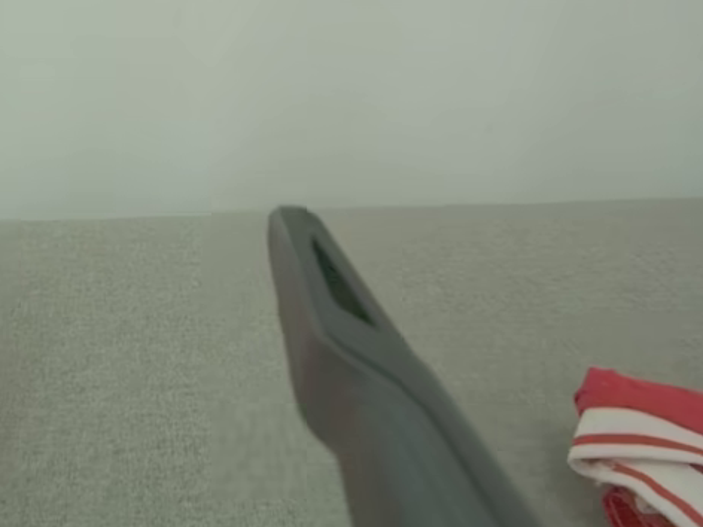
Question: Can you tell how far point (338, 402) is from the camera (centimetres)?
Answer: 8.5

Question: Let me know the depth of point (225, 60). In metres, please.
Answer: 0.543

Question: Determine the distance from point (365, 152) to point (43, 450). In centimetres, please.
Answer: 41.5

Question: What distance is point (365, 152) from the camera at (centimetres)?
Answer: 61.6

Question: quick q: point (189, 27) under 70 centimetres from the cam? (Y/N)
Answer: Y

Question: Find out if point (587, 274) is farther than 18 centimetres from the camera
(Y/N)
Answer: Y

